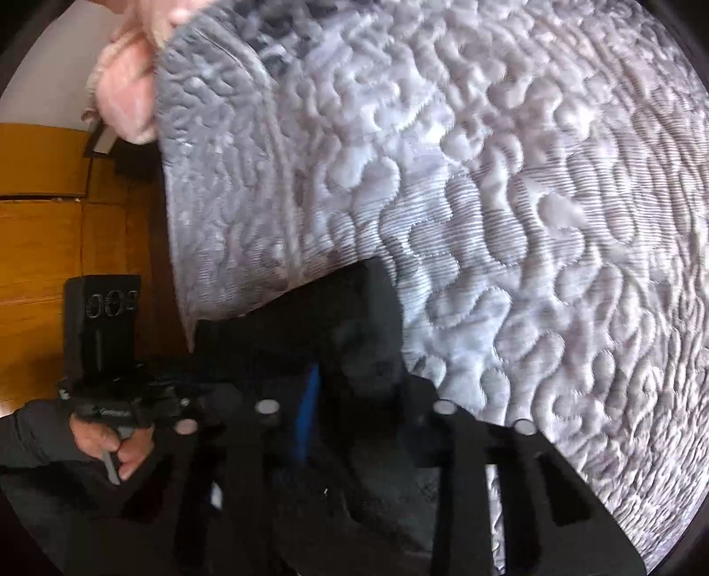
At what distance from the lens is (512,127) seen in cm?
9.6

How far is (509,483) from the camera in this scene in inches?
2.07

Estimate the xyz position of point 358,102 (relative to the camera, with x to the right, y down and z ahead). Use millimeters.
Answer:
(2, -104, 122)

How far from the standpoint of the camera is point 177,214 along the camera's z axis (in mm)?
220

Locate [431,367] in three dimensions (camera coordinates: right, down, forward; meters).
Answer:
(0.040, 0.039, 0.132)

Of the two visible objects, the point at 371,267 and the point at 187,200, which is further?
the point at 187,200

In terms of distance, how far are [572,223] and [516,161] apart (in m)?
0.039

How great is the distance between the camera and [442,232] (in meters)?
0.118

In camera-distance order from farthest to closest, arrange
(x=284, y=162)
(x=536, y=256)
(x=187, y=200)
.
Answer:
1. (x=187, y=200)
2. (x=284, y=162)
3. (x=536, y=256)

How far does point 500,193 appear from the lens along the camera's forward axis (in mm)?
105

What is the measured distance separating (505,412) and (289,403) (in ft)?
0.371

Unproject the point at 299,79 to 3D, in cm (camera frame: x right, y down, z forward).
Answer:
(-3.7, -14.4, 13.9)

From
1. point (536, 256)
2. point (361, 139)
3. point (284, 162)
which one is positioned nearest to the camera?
point (536, 256)

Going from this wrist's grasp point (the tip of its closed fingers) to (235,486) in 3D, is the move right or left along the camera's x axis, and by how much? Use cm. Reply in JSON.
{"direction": "left", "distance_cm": 2.9}

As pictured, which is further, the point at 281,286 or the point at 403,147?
the point at 281,286

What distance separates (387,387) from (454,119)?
0.128m

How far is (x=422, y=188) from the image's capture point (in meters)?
0.118

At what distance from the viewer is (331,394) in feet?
0.346

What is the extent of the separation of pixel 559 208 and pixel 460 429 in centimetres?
10.4

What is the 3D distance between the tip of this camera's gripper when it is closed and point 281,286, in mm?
74

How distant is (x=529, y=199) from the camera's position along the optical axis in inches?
3.90

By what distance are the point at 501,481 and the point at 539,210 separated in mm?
110

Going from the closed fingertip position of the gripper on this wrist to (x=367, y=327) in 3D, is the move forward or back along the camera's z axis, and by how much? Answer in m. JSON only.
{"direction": "back", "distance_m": 0.021}

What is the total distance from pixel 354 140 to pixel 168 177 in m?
0.229

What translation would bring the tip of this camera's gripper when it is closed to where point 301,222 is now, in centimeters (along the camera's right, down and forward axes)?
(-3.2, -7.8, 2.6)

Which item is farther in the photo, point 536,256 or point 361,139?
point 361,139

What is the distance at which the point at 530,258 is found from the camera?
0.339 feet
